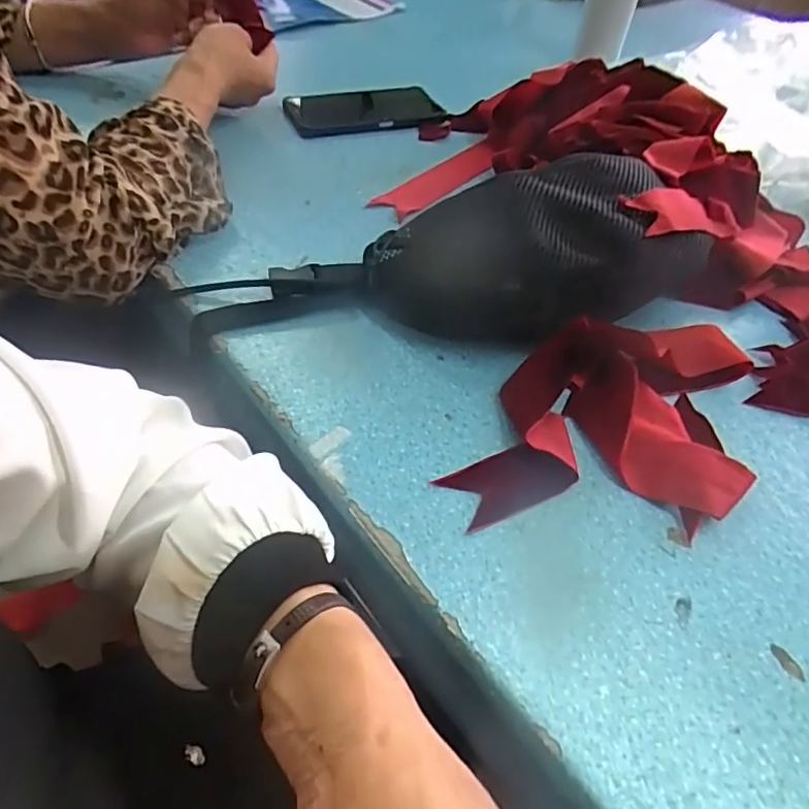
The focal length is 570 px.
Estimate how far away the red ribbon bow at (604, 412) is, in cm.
35.6
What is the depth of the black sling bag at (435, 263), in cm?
40.5
